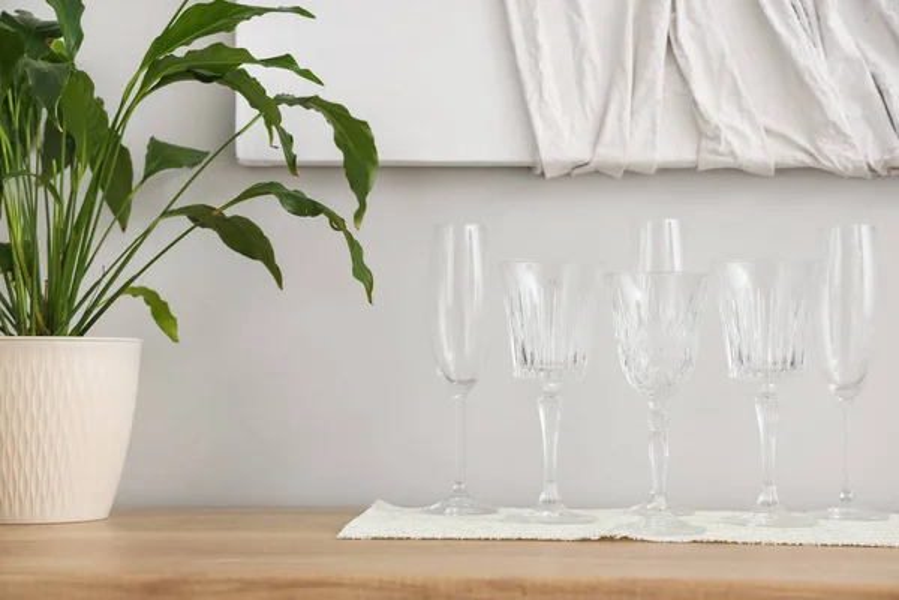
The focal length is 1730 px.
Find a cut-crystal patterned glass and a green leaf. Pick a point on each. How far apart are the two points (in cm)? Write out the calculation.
Cut-crystal patterned glass: pixel (550, 350), depth ≈ 126.7 cm
Green leaf: pixel (221, 63), depth ≈ 127.1 cm
Offset in the image plane ≈ 32.0 cm
Depth offset = 127.1 − 126.7 = 0.4 cm
Distance = √(offset in the image plane² + depth offset²) = √(32.0² + 0.4²) = 32.0 cm
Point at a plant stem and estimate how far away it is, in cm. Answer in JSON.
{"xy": [141, 239], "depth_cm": 135.6}
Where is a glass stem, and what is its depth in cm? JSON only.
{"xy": [550, 441], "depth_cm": 129.0}
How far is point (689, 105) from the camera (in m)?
1.422
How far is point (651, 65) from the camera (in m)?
1.415
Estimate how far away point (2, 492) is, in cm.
128.2
